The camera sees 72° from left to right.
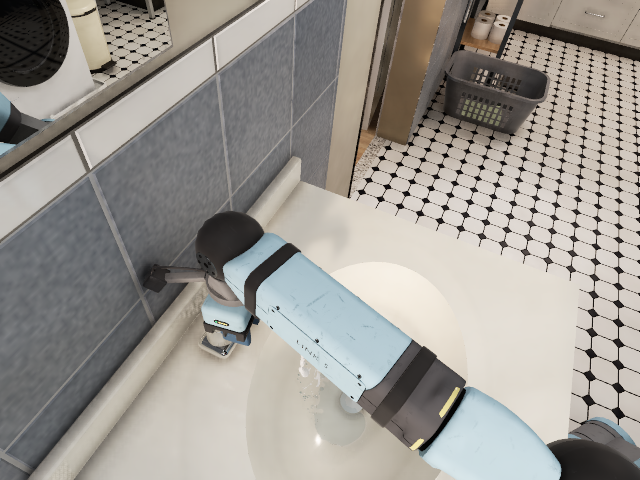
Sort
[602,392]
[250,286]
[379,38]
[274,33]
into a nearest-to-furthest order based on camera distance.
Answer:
[250,286]
[274,33]
[602,392]
[379,38]

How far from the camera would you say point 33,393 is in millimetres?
438

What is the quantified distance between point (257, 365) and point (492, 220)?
1.790 meters

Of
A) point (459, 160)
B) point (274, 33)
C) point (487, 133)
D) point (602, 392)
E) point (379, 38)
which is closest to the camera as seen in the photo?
point (274, 33)

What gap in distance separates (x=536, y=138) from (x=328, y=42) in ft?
7.312

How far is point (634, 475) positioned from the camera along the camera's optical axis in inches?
13.17

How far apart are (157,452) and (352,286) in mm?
400

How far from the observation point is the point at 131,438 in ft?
1.850

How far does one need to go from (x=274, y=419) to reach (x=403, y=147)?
6.694ft

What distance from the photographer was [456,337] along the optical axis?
28.04 inches

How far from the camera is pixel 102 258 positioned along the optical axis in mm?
459

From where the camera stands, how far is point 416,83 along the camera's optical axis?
2205mm

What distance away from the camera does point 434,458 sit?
1.175 ft

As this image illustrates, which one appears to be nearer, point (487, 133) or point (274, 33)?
point (274, 33)

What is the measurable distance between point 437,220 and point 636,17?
251.6cm

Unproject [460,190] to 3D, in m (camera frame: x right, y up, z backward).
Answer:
(0.726, 0.256, -2.274)

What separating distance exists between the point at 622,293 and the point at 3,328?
2.220 meters

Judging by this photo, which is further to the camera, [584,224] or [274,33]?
[584,224]

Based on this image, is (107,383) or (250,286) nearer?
(250,286)

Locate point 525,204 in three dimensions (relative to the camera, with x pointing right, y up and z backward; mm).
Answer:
(1047, 181, -2243)

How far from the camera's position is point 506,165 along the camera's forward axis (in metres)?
2.439

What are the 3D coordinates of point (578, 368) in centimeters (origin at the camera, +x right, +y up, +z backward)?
(98.0, -48.7, -166.9)

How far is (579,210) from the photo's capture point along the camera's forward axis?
7.365 ft
